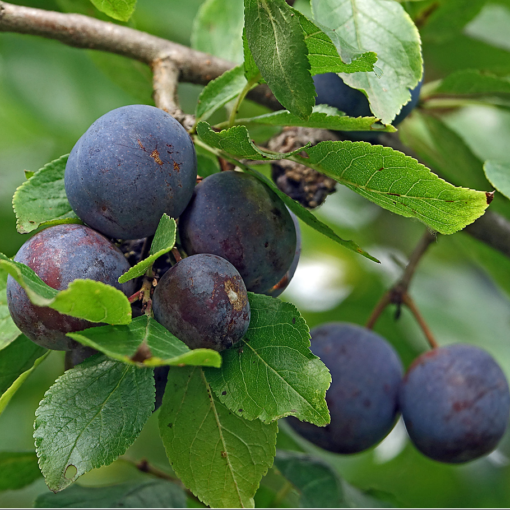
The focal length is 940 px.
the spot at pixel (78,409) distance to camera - 19.5 cm
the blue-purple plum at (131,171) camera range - 20.1 cm
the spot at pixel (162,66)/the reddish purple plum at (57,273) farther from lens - The spot at pixel (162,66)
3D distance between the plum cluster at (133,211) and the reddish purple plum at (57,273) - 2.1 cm
